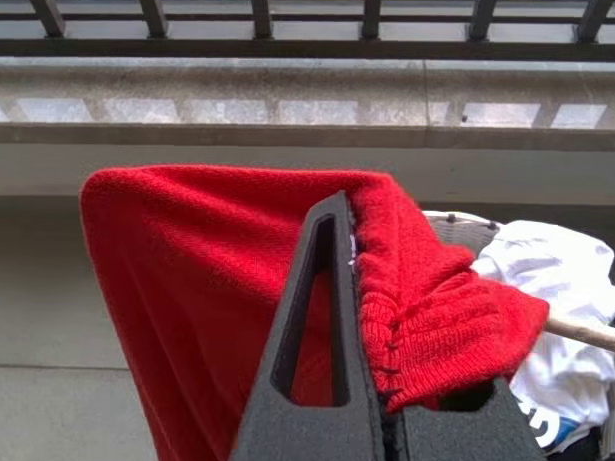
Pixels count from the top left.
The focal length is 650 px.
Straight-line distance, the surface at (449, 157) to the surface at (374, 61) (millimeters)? Best guess: 158 mm.
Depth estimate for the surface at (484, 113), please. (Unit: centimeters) Around 80.6 cm.
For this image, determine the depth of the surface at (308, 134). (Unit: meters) Approximately 0.817 m.
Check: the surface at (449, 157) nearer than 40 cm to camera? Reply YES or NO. NO.
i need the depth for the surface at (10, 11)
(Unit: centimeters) About 82.1 cm from the camera.
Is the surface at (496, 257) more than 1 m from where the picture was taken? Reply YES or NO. NO.
